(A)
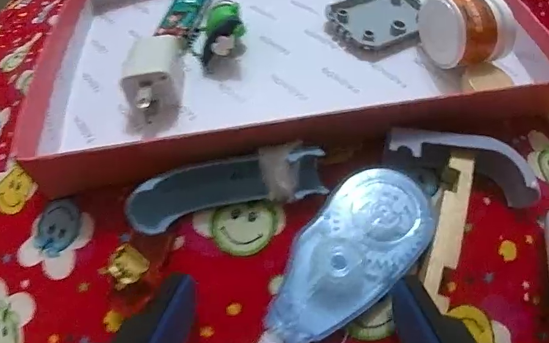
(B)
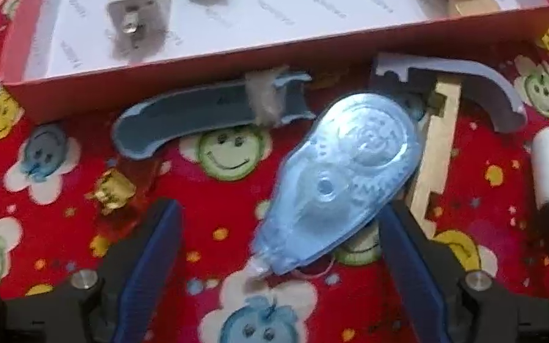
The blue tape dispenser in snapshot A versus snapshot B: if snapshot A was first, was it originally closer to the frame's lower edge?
yes
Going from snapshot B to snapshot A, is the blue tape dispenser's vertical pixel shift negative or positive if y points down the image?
positive
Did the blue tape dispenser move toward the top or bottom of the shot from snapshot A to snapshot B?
top
